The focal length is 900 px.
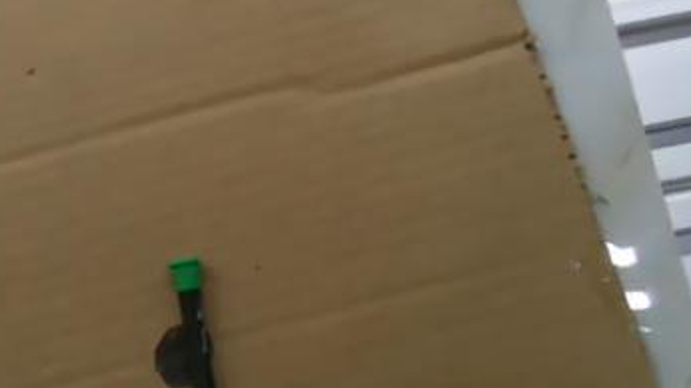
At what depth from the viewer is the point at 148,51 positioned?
34.1 cm

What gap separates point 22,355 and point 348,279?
0.122 metres

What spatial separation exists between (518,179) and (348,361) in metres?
0.091

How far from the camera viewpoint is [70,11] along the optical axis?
0.342m

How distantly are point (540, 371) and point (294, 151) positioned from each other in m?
0.116

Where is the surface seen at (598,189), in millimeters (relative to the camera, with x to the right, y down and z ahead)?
(91, -2, 345)

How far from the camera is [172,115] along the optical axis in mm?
337

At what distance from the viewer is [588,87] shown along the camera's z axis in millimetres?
352

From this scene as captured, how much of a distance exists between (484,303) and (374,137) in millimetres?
72

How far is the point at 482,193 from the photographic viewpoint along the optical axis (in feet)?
1.108

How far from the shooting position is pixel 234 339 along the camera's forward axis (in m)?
0.324

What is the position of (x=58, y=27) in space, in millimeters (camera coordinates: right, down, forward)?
(-111, -65, 341)

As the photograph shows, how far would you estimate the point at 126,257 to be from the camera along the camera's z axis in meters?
0.328

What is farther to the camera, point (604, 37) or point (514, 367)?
point (604, 37)

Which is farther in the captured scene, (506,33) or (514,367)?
(506,33)

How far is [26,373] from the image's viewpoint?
0.319 meters

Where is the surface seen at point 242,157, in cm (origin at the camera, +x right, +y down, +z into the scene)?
(-3.8, -1.4, 33.6)

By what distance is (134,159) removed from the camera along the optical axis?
0.334m

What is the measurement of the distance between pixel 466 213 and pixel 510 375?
0.059 metres

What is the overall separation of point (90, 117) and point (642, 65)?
209mm
